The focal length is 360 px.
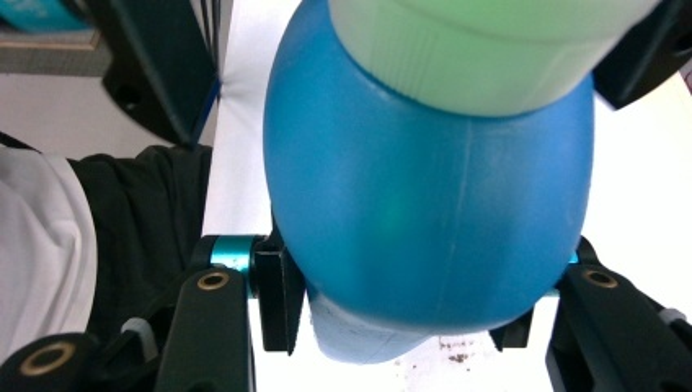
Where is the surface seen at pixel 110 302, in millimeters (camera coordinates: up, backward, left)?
(-99, -325, 217)

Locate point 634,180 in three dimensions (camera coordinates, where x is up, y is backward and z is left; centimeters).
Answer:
(1.6, -38.3, -31.4)

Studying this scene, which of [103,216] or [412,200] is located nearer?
[412,200]

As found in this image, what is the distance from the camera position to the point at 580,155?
0.145 feet

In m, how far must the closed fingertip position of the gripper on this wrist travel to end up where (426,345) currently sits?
0.247

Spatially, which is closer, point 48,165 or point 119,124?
point 48,165

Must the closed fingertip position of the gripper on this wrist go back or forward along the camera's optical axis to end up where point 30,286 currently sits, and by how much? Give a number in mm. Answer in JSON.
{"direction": "forward", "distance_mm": 161}

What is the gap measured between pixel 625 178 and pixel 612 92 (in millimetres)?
413

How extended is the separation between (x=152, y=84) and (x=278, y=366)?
303mm

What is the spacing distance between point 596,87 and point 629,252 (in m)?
0.381

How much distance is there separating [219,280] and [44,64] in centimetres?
183.8

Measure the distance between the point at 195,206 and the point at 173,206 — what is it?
2.2 cm

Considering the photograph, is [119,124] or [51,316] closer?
[51,316]

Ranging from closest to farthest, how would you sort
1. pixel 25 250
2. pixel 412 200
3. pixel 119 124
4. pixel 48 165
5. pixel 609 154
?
pixel 412 200 → pixel 25 250 → pixel 48 165 → pixel 609 154 → pixel 119 124

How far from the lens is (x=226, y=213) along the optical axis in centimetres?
36.1

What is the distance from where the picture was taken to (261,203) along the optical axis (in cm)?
36.6

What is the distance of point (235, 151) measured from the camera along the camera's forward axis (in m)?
0.390

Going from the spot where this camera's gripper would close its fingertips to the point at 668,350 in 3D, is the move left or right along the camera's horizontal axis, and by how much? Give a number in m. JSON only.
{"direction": "right", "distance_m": 0.030}

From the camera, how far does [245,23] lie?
18.09 inches

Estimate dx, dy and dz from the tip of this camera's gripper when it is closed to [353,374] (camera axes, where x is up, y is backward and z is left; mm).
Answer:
(-148, -192, 2)

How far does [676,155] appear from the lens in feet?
1.304

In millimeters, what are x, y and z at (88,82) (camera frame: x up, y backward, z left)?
(432, -1347, 982)

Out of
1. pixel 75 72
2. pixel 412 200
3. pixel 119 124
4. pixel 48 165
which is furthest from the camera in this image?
pixel 75 72

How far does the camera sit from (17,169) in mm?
321

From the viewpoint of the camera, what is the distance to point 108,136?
1247 millimetres

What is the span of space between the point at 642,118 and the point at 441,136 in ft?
1.685

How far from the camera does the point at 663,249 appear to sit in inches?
13.91
